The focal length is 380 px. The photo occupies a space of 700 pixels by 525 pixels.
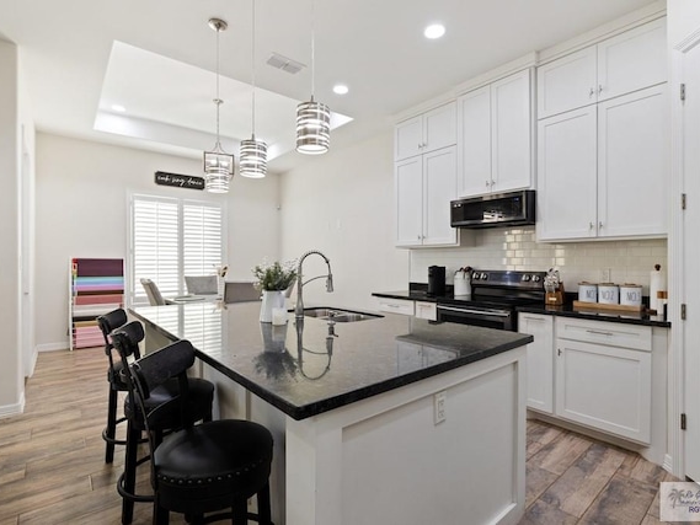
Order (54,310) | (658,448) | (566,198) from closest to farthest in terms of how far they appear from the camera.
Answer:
(658,448), (566,198), (54,310)

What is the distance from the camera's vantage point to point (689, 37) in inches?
81.8

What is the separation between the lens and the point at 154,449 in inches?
49.1

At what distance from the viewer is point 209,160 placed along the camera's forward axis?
3442 millimetres

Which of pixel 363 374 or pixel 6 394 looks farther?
pixel 6 394

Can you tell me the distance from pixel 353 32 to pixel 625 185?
7.34 ft

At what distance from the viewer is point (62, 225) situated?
550 centimetres

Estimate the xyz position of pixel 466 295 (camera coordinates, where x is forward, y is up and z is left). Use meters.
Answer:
(3.75, -0.33, -1.16)

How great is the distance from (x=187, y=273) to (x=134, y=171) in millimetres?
1785

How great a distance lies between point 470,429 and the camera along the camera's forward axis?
1522 millimetres

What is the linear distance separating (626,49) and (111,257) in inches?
258

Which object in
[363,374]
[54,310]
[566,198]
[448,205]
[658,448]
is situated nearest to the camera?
[363,374]

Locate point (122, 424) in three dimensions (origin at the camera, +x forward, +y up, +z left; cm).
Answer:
(300, -126, 176)

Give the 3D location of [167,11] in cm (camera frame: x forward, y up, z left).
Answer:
(262, 171, 124)

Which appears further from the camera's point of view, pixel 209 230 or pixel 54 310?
pixel 209 230

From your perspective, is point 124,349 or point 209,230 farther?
point 209,230

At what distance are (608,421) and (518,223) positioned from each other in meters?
1.57

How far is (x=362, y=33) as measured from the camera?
9.37ft

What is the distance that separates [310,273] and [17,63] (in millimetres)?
4220

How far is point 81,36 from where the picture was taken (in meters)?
2.97

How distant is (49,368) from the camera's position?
4.50m

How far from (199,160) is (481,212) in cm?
507

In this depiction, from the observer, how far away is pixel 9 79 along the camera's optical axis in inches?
123
